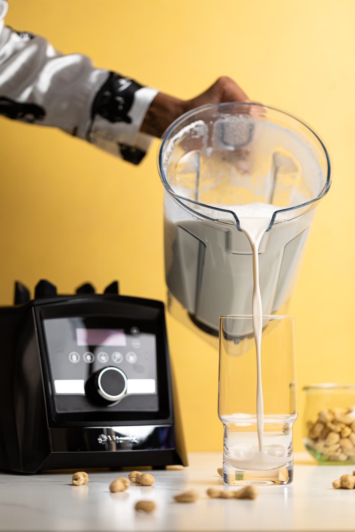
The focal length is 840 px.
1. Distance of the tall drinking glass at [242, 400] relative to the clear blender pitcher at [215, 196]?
11.7 inches.
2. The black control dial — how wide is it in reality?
1.8 inches.
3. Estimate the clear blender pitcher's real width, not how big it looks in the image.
6.6 inches.
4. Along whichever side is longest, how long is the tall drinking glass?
6.0 inches.
